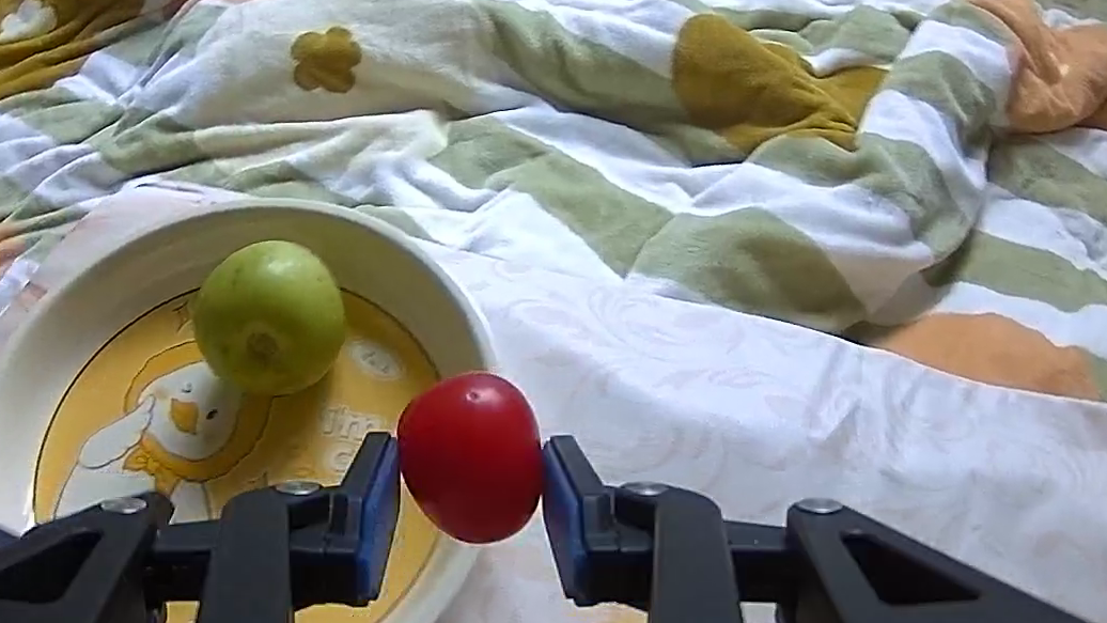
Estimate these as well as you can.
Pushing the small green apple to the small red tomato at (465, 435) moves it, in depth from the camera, closer
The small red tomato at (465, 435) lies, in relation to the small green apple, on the right side of it in the image.
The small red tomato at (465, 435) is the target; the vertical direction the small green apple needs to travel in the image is down.
